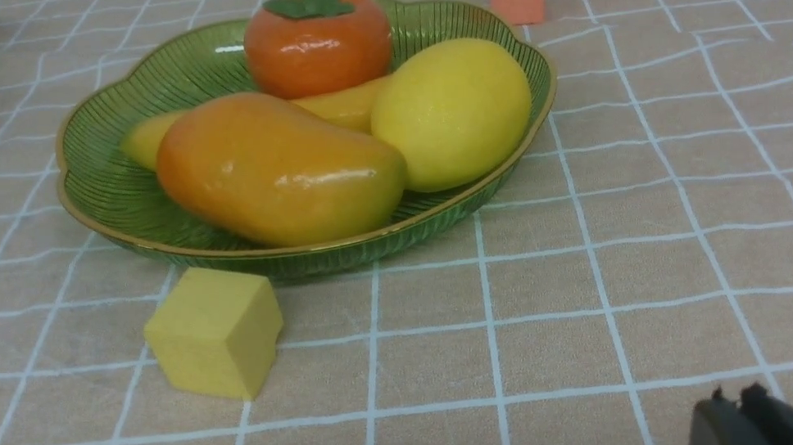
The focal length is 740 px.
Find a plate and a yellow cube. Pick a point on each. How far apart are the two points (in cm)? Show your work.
Plate: pixel (112, 188), depth ≈ 36.6 cm
Yellow cube: pixel (214, 330), depth ≈ 26.8 cm
Gap across the image ≈ 10.2 cm
Depth gap = 36.6 − 26.8 = 9.8 cm
Total distance = √(gap across the image² + depth gap²) = √(10.2² + 9.8²) = 14.1 cm
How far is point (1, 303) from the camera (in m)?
0.344
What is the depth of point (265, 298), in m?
0.287
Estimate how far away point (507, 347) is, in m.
0.294
